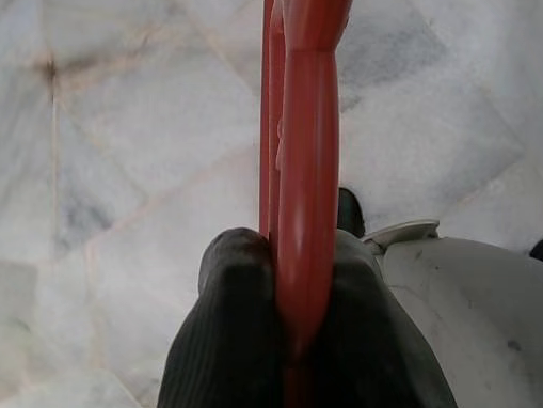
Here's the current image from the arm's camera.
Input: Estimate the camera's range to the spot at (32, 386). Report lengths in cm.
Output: 69.8 centimetres
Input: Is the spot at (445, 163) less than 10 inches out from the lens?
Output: Nope
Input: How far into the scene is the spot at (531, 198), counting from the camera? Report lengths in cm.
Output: 61.4 centimetres
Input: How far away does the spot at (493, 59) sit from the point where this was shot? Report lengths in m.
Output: 0.609 metres
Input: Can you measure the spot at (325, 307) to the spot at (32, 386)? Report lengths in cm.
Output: 80.8 centimetres
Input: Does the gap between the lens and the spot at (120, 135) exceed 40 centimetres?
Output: Yep
